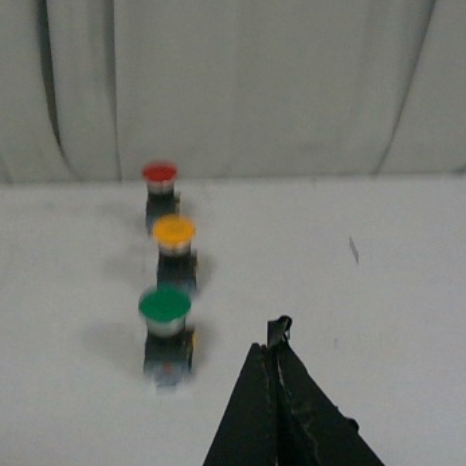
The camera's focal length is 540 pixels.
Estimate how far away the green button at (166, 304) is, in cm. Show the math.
Physical size ≈ 3.7 cm
Edges: (138, 304), (190, 304)
Size in pixels = 190 − 138 = 52 px
Depth = focal length × physical size / size in pixels = 540 × 3.7 / 52 = 38.4 cm
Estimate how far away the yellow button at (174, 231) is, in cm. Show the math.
Physical size ≈ 3.7 cm
Edges: (152, 231), (194, 231)
Size in pixels = 194 − 152 = 42 px
Depth = focal length × physical size / size in pixels = 540 × 3.7 / 42 = 47.6 cm
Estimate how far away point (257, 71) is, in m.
0.602
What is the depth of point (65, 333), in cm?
47.4
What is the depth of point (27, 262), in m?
0.564
